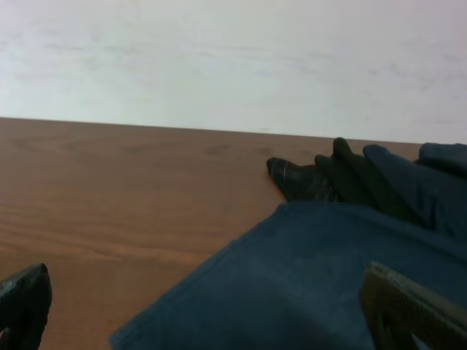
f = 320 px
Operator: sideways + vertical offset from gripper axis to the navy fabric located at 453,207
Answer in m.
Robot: 0.27 m to the right, 0.10 m down.
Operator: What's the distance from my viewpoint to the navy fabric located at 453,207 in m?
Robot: 0.34 m.
